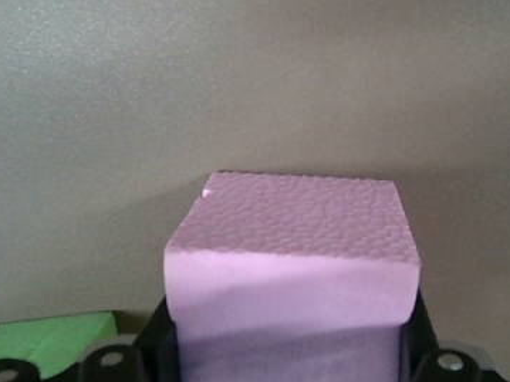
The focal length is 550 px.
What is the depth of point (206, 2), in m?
0.167
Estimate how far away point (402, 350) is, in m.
0.130
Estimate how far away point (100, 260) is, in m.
0.185
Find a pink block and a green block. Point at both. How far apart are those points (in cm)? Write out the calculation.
Pink block: pixel (291, 271), depth ≈ 12.7 cm
Green block: pixel (51, 342), depth ≈ 17.3 cm
Gap across the image ≈ 8.7 cm
Depth gap = 17.3 − 12.7 = 4.6 cm
Straight-line distance = √(gap across the image² + depth gap²) = √(8.7² + 4.6²) = 9.8 cm
